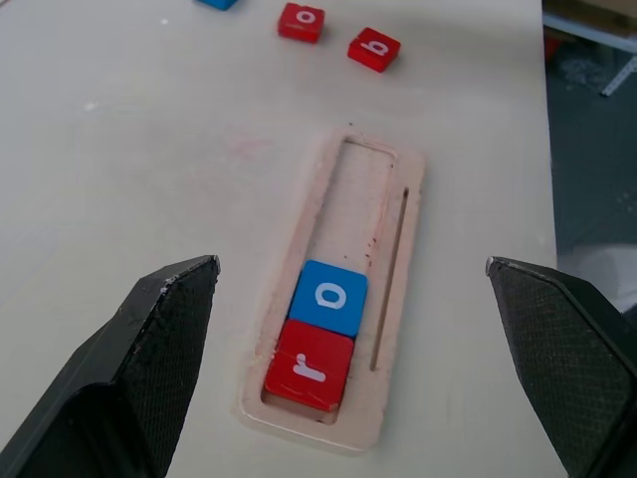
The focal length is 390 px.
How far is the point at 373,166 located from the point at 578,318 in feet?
0.576

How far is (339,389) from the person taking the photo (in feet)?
0.525

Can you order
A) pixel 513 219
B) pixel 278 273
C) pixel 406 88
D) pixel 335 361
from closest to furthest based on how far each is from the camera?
pixel 335 361 < pixel 278 273 < pixel 513 219 < pixel 406 88

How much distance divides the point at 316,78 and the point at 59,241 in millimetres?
184

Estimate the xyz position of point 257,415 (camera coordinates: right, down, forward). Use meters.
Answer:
(-0.025, 0.070, 0.155)

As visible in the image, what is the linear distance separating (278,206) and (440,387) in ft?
0.393

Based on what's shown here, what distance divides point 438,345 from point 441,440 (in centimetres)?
4.1

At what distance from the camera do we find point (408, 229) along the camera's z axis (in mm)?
211

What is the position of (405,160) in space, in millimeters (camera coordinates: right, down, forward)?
(52, -48, 237)

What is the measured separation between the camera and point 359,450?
15.8cm

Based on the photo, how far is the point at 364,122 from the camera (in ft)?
0.829

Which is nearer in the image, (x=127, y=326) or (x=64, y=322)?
(x=127, y=326)

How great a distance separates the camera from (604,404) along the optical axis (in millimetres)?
63

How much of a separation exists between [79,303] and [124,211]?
50 mm

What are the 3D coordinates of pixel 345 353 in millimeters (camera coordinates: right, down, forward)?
(11, 49, 168)

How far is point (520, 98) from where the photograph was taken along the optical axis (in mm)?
293

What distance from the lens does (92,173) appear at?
203 millimetres

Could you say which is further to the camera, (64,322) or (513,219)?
(513,219)

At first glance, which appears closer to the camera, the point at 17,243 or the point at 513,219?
the point at 17,243

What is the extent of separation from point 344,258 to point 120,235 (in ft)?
0.364

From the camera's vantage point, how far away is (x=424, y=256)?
20.9 cm

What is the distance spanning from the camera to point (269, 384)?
0.517 feet

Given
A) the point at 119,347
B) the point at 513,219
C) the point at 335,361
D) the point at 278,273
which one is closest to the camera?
the point at 119,347
